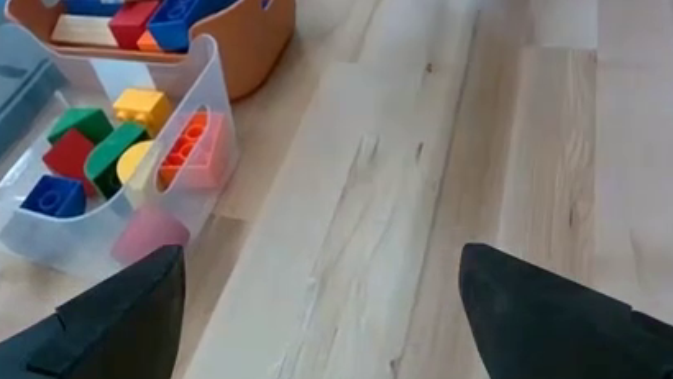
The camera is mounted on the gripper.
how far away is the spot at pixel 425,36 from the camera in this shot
16 in.
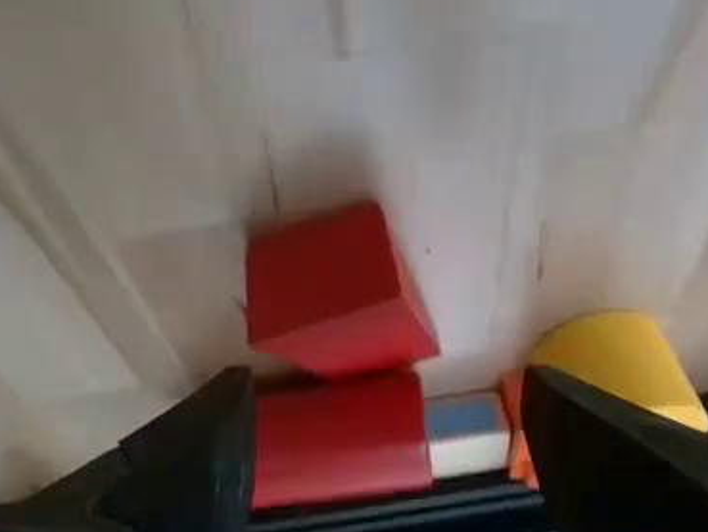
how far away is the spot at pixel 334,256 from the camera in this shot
5 in.
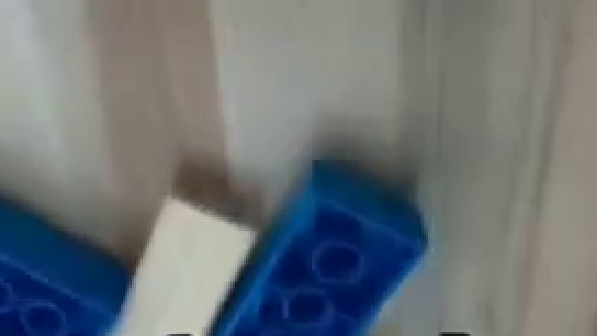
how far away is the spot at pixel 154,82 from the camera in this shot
7 in.
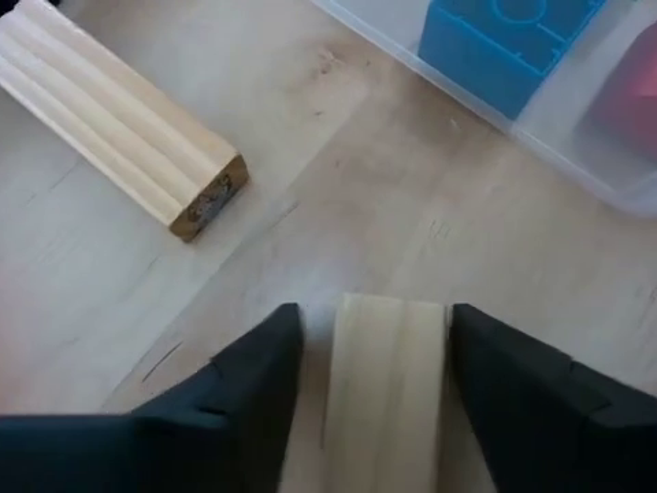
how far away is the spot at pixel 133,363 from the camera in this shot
4 in.
